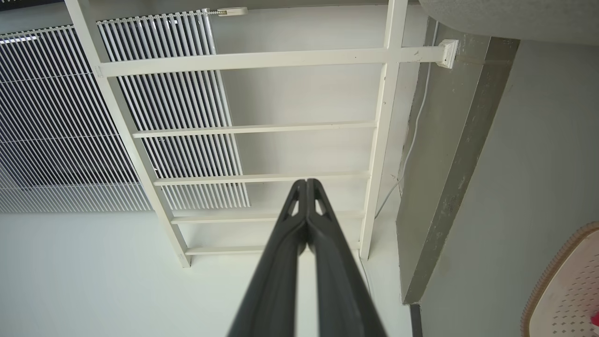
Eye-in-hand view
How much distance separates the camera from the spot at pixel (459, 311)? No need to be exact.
72 cm
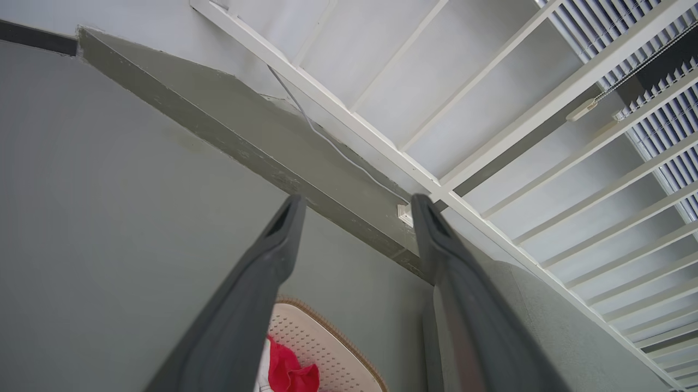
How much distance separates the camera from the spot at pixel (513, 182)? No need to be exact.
102 cm
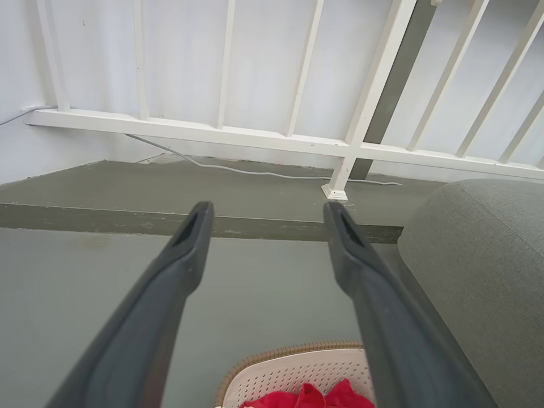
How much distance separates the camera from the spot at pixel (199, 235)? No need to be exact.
9 cm
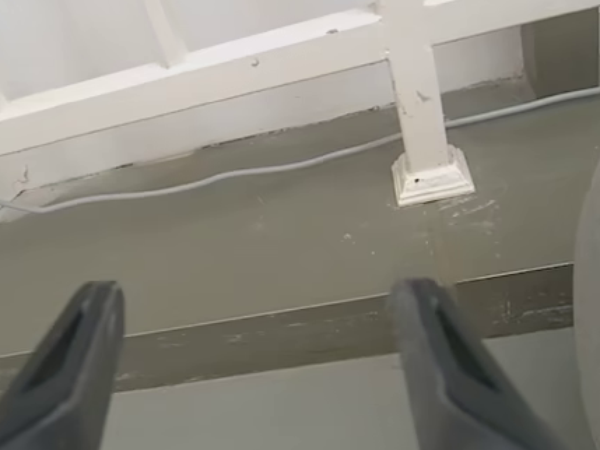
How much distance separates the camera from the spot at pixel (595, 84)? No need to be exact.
76 cm
